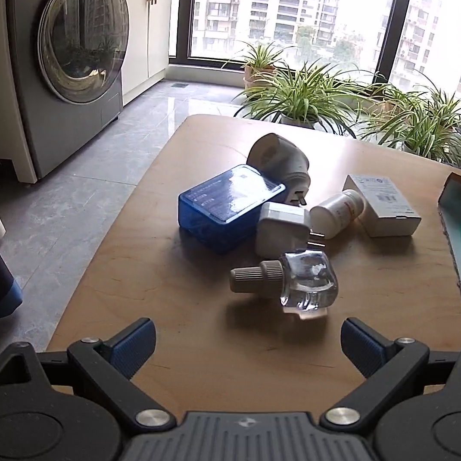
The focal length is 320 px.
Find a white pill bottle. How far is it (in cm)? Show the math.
Pixel: (338, 213)
Opposite edges: (327, 199), (346, 228)
Span in pixels = √((346 − 327)² + (228 − 199)²) = 35 px
Physical span ≈ 3.1 cm
Distance from the camera = focal length × physical span / span in pixels = 320 × 3.1 / 35 = 28.3 cm
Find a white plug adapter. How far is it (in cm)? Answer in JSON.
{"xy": [281, 229], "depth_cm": 23.9}
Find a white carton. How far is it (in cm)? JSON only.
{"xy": [384, 204], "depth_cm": 29.8}
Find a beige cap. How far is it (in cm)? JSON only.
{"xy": [258, 278], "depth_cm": 21.6}
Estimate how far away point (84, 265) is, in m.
0.69
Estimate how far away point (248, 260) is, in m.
0.26
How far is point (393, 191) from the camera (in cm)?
31.9
